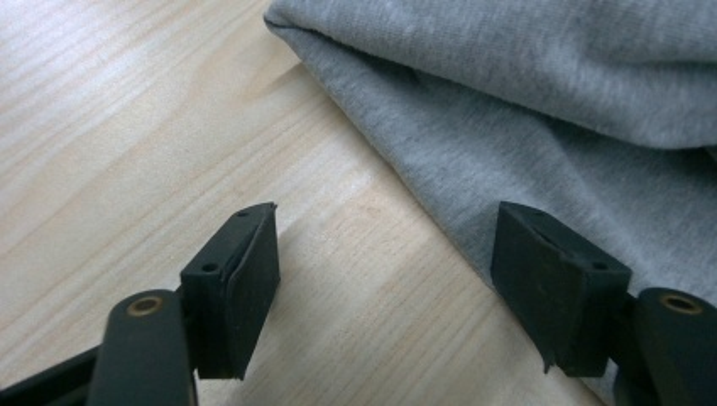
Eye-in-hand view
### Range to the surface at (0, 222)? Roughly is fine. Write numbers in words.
one hundred thirteen millimetres

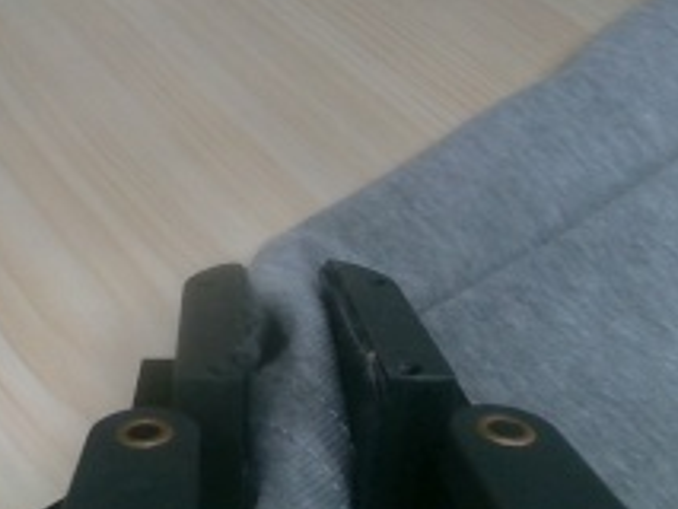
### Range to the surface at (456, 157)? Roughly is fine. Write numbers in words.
one hundred twenty-four millimetres

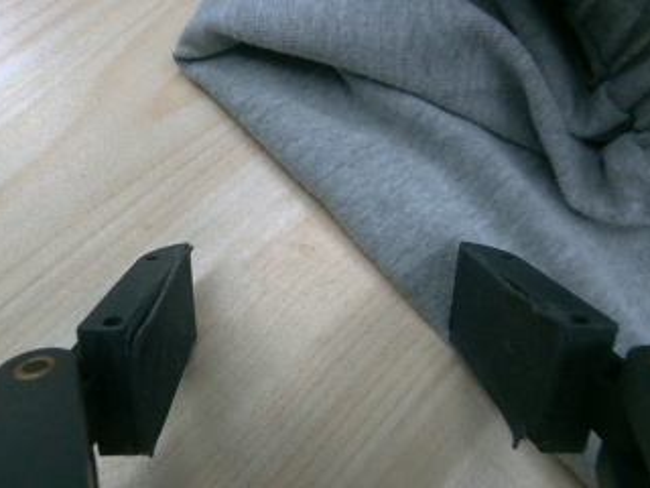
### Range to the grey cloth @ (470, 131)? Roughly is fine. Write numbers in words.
one hundred eighteen millimetres

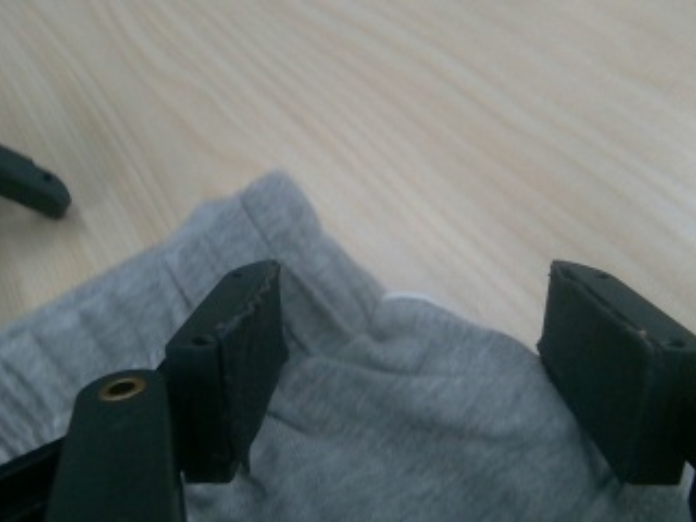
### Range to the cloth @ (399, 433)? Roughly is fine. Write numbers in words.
one hundred twenty-three millimetres

